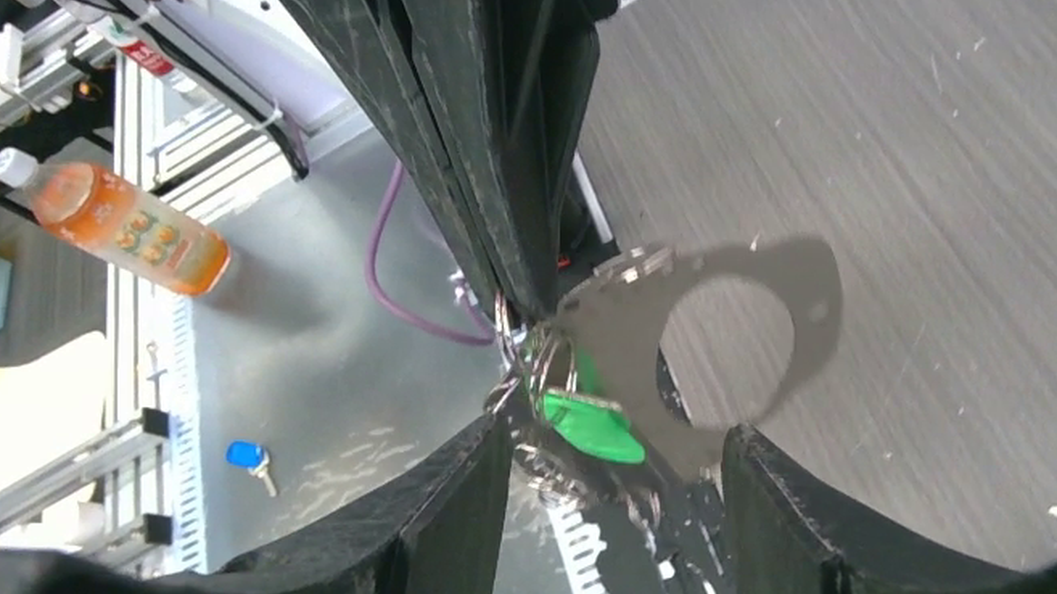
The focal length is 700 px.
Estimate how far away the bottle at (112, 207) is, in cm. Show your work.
Physical span ~ 7.6 cm
Edge pixels: (90, 253), (126, 181)
Span in pixels = sqrt((126 - 90)**2 + (253 - 181)**2) = 80 px
Depth = focal length * physical span / span in pixels = 700 * 7.6 / 80 = 66.5 cm
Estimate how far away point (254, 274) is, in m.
0.75
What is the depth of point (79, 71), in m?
1.05
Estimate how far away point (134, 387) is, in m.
0.74
